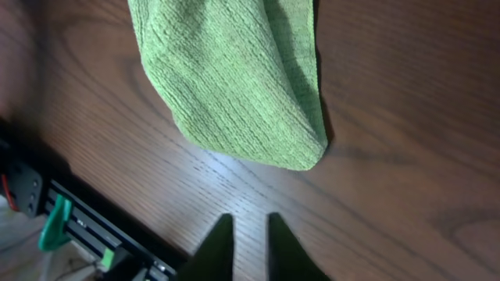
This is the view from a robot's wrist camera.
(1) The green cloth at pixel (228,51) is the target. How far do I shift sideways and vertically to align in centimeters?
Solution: 1.6 cm to the left and 5.1 cm up
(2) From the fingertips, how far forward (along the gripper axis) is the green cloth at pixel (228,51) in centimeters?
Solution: Around 14.2 cm
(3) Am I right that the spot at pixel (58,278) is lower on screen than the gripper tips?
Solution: Yes
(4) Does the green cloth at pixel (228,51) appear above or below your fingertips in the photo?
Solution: Above
